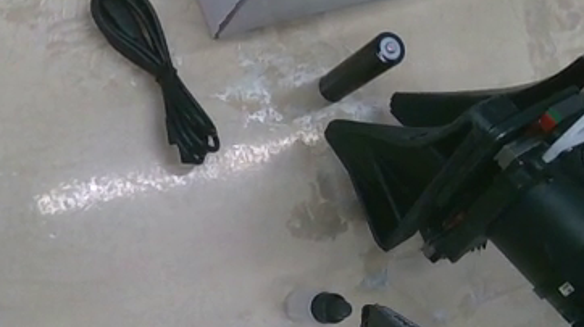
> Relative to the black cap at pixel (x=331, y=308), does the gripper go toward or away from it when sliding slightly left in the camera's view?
away from
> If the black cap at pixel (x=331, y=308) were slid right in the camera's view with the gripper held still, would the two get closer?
no
